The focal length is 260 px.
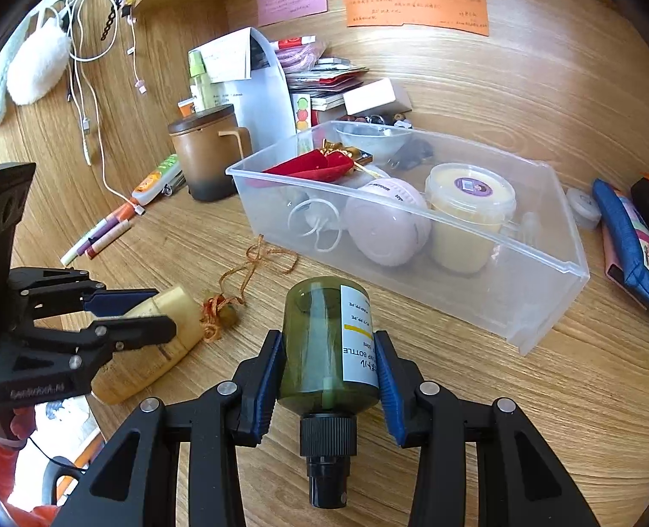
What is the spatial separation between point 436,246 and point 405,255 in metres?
0.023

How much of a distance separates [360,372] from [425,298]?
0.098 m

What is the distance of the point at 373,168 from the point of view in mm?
245

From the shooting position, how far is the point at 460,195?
152 millimetres

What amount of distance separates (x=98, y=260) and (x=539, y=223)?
519 millimetres

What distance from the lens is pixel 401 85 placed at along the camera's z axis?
0.314m

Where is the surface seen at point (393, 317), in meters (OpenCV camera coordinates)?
(0.046, 0.036, 0.170)

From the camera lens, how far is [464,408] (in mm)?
65

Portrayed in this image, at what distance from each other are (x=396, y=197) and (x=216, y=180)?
0.236m

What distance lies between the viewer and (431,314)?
16.7cm

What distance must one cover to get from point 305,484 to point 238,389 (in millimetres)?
76

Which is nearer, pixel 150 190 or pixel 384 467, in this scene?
pixel 384 467

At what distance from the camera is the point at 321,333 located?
0.097 m

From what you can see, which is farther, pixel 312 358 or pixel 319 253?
pixel 319 253

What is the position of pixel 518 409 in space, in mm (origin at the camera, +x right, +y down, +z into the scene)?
(60, 44, 56)

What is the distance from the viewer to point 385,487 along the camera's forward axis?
3.65 inches

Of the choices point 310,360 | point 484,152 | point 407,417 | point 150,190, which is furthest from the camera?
point 150,190

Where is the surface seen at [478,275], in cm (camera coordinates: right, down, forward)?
(8.4, 0.6, 12.7)

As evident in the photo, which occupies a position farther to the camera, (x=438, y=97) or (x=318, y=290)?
(x=438, y=97)

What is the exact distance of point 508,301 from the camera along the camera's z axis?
0.123 m

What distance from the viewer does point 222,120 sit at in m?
0.259

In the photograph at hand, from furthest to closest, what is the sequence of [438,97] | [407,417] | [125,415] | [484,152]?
[438,97], [484,152], [125,415], [407,417]

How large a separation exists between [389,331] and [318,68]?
347 millimetres
